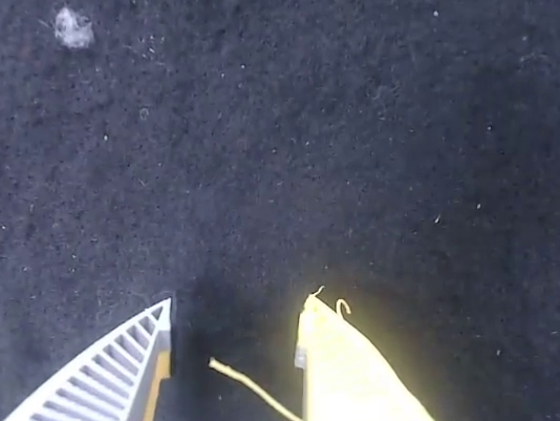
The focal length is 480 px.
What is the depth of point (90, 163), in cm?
14.4
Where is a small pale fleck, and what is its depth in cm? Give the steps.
Location: (73, 25)
Endpoints: (55, 21), (93, 40)
Apparent size = sqrt((93 - 55)^2 + (40 - 21)^2) = 42 px
True size ≈ 1.3 cm
Depth = focal length * true size / apparent size = 480 * 1.3 / 42 = 14.9 cm
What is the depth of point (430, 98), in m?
0.14
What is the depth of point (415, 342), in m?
0.14
